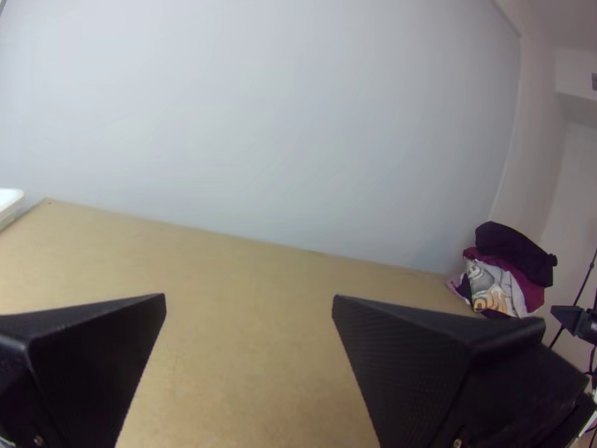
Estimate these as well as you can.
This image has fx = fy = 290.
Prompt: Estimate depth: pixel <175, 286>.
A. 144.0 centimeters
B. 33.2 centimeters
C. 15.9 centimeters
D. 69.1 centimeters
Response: B

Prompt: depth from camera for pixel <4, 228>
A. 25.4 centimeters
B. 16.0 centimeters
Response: A

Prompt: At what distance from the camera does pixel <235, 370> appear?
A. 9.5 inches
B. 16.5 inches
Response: A

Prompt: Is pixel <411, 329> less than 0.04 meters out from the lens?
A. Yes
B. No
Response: B

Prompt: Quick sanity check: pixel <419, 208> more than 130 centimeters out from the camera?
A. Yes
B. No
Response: B

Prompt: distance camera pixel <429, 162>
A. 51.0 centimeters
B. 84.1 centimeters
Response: B

